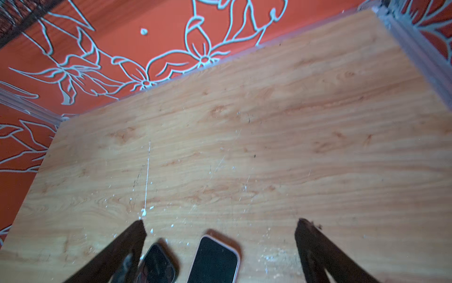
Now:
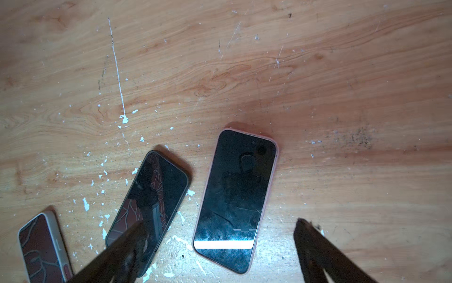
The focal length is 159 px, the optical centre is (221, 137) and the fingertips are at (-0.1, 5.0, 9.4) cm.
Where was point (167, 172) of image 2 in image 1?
[161, 265]
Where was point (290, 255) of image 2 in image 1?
out of view
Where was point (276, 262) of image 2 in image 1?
out of view
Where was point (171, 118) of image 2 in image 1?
[173, 217]
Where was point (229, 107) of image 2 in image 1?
[212, 216]
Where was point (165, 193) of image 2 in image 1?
out of view
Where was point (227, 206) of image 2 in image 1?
out of view
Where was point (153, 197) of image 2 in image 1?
out of view
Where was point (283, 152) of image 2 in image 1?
[245, 262]
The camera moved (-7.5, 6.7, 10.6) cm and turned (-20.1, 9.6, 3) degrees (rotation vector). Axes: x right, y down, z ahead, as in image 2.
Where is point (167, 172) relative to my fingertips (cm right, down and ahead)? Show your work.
Same point in image 1: (161, 265)
Lens distortion: small, but non-square pixels can throw off triangulation
Depth ≈ 21.1 cm
Right of the camera = (x - centre x) × depth / focal length = (167 - 221) × 21.1 / 159 = -7.2 cm
Down from the camera = (y - centre y) × depth / focal length = (172 - 137) × 21.1 / 159 = 4.6 cm
Offset = (right, down, depth) - fingertips = (-7.2, 4.6, 21.1) - (-0.1, 5.0, 9.4) = (-7.1, -0.4, 11.7) cm
Between the fingers? no
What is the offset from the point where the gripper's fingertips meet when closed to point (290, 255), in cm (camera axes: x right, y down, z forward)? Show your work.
Same point in image 1: out of view, so can't triangulate
Depth ≈ 18.0 cm
Right of the camera ≈ 7.9 cm
Down from the camera ≈ 12.6 cm
Offset = (right, down, depth) - fingertips = (7.9, 12.6, 18.0) - (-0.1, 5.0, 9.4) = (8.0, 7.6, 8.6) cm
Between the fingers? no
